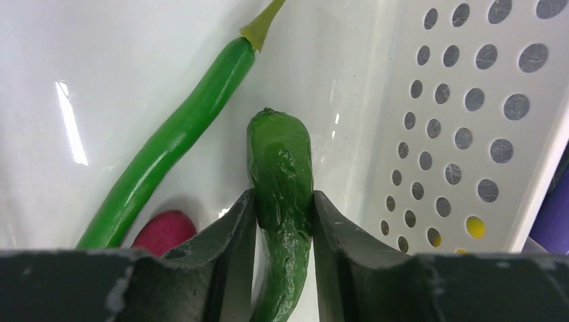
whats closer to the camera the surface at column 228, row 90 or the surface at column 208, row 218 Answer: the surface at column 228, row 90
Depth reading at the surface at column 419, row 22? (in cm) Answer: 13.0cm
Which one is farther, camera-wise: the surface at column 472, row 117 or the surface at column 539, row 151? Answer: the surface at column 472, row 117
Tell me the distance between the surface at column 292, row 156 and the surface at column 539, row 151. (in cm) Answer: 8.3cm
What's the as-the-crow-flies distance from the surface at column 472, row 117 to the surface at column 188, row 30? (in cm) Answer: 11.7cm
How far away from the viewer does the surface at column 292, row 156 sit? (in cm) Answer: 12.3cm
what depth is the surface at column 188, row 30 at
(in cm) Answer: 11.9cm
